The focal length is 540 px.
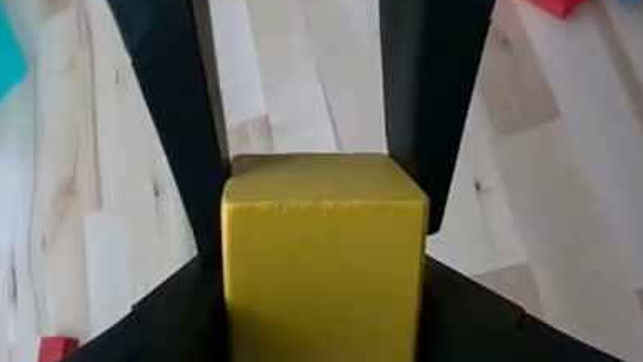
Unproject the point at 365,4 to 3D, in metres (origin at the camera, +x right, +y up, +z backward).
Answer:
(0.031, 0.127, -0.392)

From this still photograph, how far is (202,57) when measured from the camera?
80 millimetres

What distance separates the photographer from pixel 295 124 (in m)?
0.385

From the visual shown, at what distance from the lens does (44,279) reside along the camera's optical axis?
0.426m

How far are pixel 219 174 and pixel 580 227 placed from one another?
0.273 meters

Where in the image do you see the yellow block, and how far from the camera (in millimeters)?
(325, 294), 79 millimeters

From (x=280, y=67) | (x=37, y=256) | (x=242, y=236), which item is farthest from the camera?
(x=37, y=256)

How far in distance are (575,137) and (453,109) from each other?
26.4 centimetres

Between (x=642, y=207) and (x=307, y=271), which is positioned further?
(x=642, y=207)

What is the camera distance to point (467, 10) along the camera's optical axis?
83 mm

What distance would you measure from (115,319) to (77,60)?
245mm

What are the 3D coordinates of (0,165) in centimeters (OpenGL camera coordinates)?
(-30.4, 1.4, -47.9)

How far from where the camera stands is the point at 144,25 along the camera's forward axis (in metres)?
0.077

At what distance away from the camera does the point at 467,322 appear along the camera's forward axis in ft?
0.243

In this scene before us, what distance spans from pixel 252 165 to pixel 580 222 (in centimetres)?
26.5

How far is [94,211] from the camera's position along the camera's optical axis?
42.6cm

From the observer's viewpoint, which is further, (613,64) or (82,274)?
(82,274)

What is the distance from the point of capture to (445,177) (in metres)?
0.092
